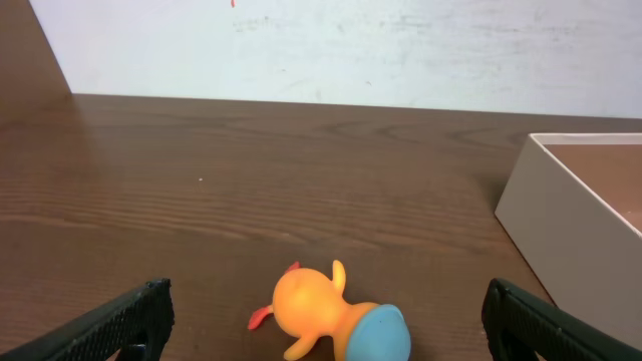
The orange toy sits 136 mm from the gripper's fingertips.
Compared with the fingertips, the box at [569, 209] sits off to the side by 193 mm to the right.
In the gripper's forward direction, the gap from the tips to the box measures 148 mm.
